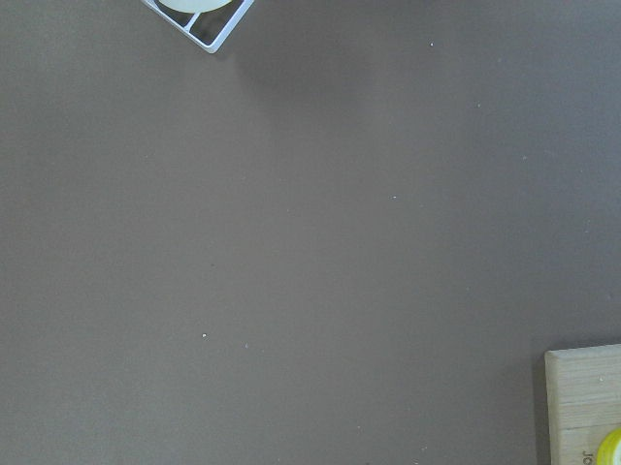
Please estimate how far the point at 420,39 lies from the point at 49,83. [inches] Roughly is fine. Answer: About 13 inches
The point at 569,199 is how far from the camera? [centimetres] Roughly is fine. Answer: About 39 centimetres
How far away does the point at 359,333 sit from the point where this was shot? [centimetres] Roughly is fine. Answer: About 39 centimetres
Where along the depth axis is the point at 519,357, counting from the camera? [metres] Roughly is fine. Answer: About 0.39 metres
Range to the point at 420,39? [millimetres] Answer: About 387 millimetres
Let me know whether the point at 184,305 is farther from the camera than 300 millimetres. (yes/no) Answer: Yes
